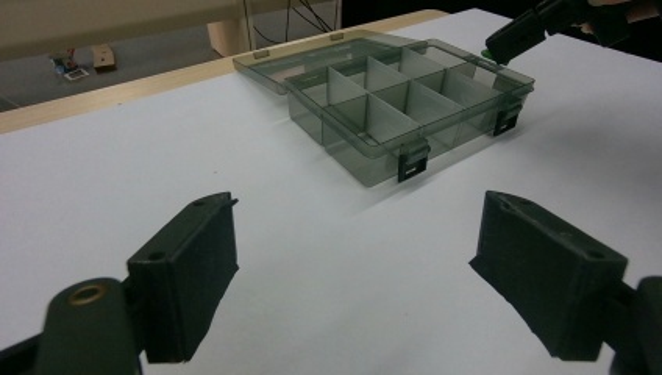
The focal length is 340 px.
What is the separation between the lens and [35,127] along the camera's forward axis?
1.046 ft

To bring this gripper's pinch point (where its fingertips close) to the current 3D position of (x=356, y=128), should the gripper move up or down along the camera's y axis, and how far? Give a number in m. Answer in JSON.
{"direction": "up", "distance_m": 0.059}

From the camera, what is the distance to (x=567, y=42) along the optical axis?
497 millimetres

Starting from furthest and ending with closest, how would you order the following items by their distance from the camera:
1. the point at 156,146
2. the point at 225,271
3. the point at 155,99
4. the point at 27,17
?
the point at 27,17 → the point at 155,99 → the point at 156,146 → the point at 225,271

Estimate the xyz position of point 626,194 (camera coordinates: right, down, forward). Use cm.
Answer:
(23.6, 0.6, 26.5)

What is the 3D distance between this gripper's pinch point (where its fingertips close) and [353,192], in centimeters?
14.8

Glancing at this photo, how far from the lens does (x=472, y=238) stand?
9.02 inches

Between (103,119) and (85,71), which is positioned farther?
(85,71)

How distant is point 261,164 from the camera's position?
0.283 m

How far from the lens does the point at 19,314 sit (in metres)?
0.185

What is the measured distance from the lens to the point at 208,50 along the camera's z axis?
7.020 feet

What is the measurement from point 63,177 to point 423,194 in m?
0.286

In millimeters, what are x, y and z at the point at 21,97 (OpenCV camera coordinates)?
(-1536, -446, 1673)

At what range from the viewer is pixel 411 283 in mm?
203

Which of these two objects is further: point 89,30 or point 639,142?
point 89,30

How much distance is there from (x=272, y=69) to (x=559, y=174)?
31.9cm

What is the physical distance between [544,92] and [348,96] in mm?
241

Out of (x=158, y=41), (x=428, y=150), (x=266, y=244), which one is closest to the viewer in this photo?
(x=266, y=244)

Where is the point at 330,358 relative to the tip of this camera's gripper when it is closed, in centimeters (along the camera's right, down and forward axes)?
(-1.0, 8.1, 5.9)

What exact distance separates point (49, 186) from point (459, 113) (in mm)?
325

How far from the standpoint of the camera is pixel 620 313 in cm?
6.2

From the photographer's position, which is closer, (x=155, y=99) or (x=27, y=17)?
(x=155, y=99)

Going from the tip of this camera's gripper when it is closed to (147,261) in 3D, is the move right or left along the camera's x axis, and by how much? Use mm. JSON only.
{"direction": "left", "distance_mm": 45}

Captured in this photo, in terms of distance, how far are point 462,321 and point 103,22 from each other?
168.3 centimetres

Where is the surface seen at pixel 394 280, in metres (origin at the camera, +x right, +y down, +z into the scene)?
(0.039, 0.057, 0.205)

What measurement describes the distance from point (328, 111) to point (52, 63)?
7.970ft

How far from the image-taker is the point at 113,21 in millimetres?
1359
